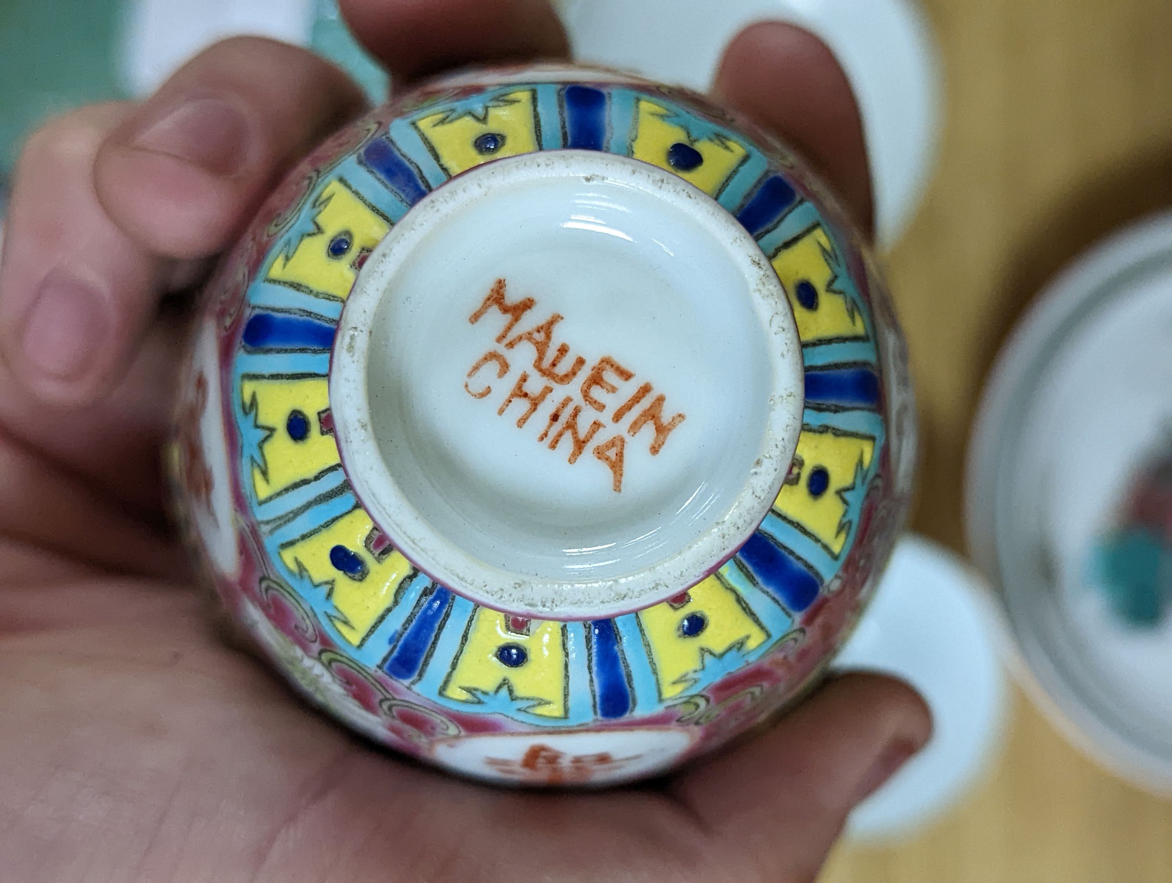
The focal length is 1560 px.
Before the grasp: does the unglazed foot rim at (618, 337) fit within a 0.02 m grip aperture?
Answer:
No.
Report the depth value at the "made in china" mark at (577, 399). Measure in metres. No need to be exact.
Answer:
Close to 0.14 m.
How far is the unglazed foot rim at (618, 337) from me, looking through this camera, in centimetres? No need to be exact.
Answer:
Roughly 15 cm.
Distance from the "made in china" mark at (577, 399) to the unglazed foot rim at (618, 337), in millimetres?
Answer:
7 mm
